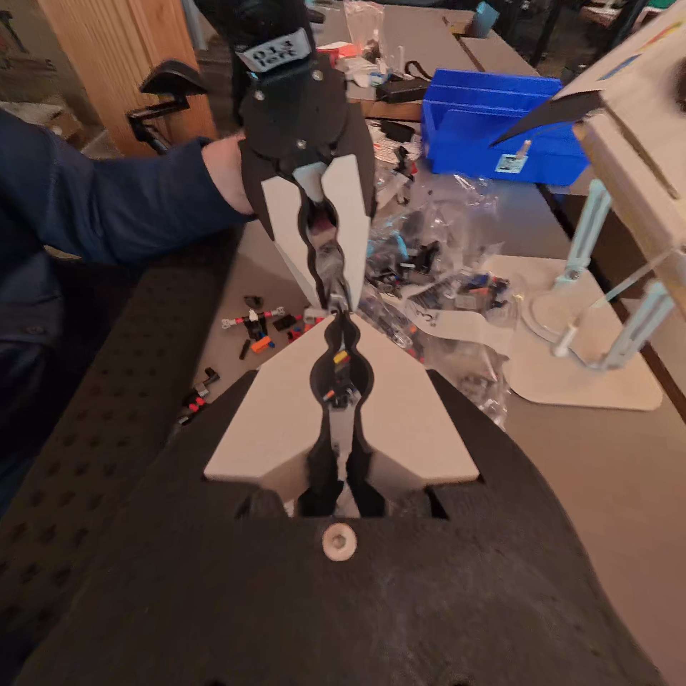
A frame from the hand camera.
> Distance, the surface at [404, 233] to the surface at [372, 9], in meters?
0.834
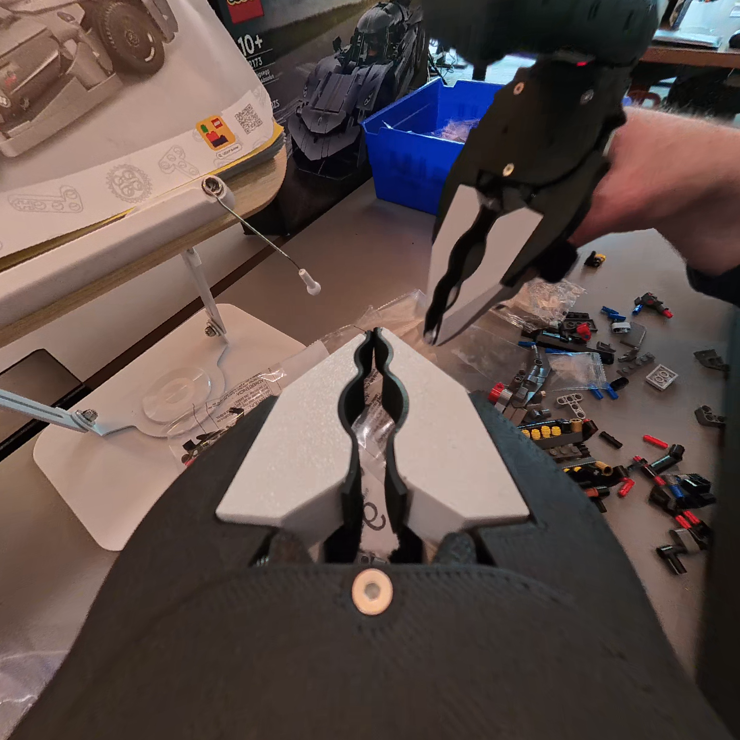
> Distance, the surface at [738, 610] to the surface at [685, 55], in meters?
1.563
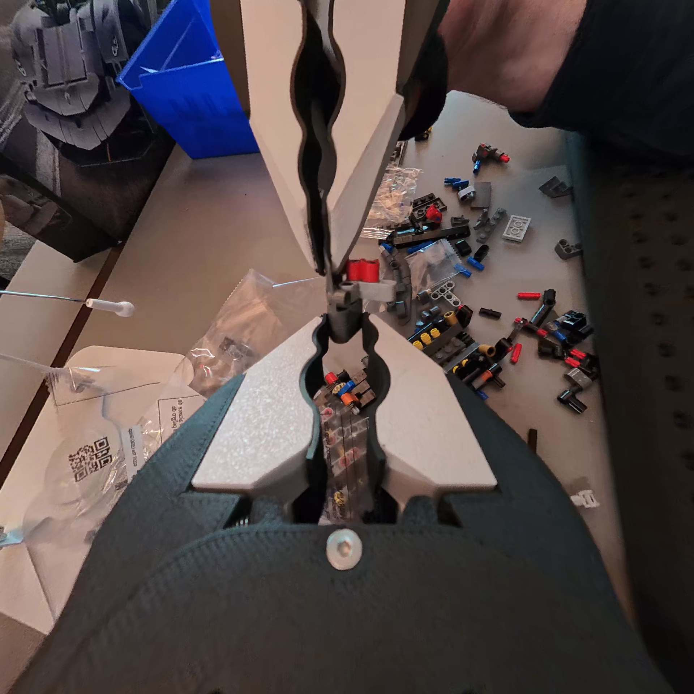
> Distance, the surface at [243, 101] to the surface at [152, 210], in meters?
0.367
